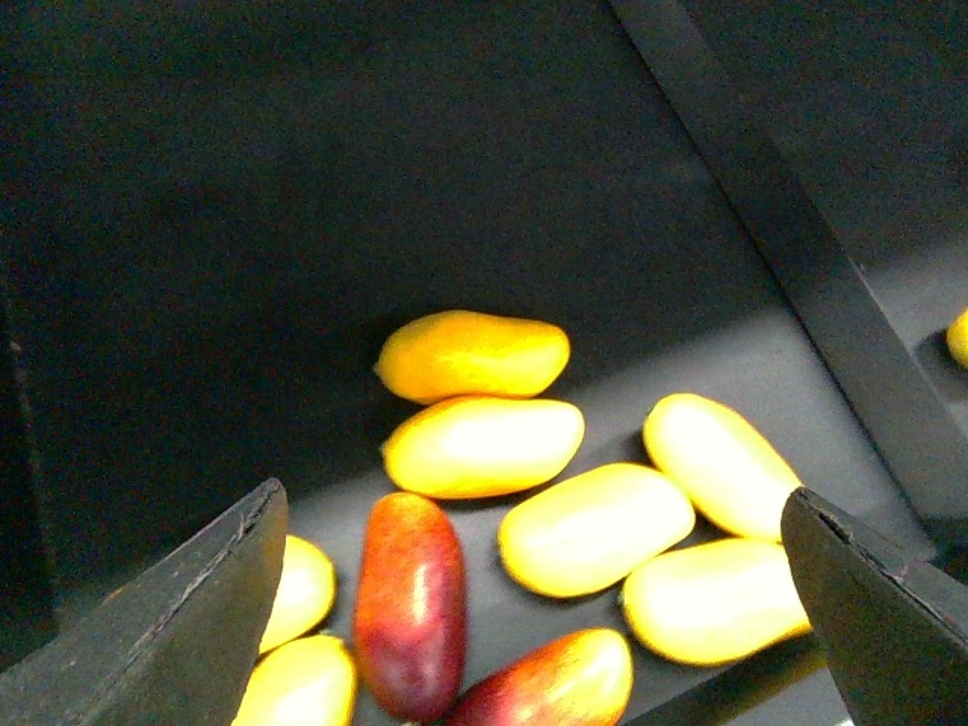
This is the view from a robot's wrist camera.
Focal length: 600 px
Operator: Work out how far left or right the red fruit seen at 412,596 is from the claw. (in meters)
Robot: Left by 0.045 meters
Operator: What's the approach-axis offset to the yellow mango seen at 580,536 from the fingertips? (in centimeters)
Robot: 16.6 centimeters
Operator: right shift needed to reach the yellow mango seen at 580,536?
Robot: Yes
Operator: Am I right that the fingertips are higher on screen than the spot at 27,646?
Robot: Yes
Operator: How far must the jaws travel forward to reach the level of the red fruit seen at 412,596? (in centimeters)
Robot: 13.0 centimeters
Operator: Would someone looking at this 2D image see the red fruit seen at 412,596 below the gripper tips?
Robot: Yes
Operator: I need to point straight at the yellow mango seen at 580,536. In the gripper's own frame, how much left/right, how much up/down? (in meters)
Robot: Right by 0.044 meters and down by 0.175 meters
